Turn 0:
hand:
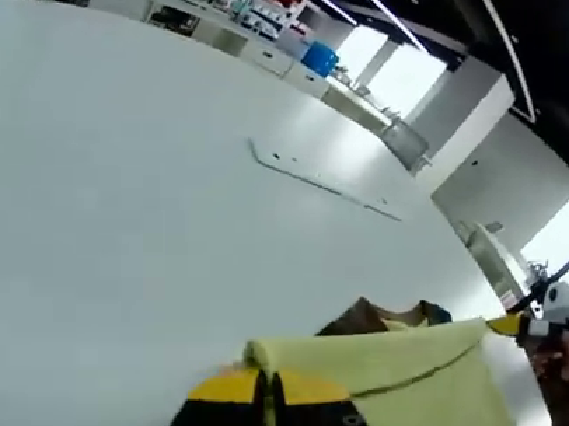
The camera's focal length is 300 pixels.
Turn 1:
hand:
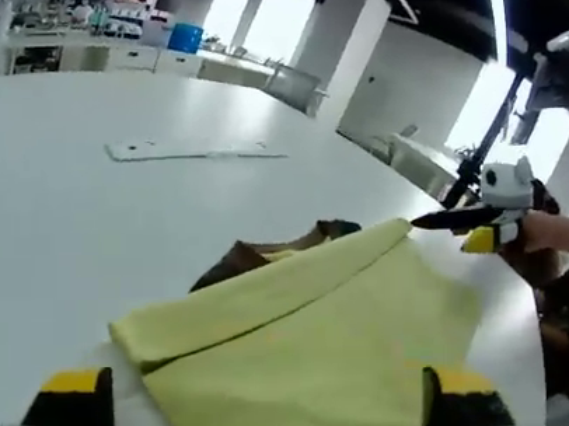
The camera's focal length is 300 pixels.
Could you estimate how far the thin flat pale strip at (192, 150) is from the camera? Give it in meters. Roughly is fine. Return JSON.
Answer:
{"result_m": 0.37}
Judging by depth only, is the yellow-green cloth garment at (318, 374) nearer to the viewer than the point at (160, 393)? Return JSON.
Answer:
{"result": false}
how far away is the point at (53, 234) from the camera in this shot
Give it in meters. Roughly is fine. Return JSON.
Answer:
{"result_m": 0.17}
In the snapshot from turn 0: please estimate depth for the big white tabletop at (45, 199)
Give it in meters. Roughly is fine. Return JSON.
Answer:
{"result_m": 0.13}
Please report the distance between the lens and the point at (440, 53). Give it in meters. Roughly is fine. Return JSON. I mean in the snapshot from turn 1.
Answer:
{"result_m": 3.90}
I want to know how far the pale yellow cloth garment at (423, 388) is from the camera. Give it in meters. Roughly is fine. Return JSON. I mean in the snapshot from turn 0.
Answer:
{"result_m": 0.18}
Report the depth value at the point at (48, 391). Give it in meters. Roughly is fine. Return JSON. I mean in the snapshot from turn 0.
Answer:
{"result_m": 0.07}
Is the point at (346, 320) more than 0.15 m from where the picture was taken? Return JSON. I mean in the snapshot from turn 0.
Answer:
{"result": true}
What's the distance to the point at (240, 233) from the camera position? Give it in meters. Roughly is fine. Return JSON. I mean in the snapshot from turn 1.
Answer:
{"result_m": 0.26}
